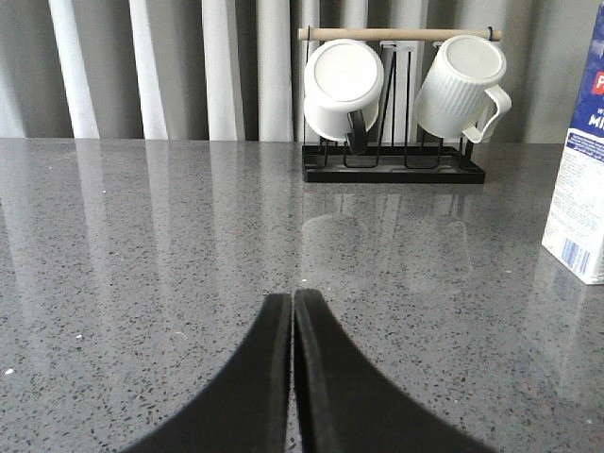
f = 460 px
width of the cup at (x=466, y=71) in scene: 9.6 centimetres
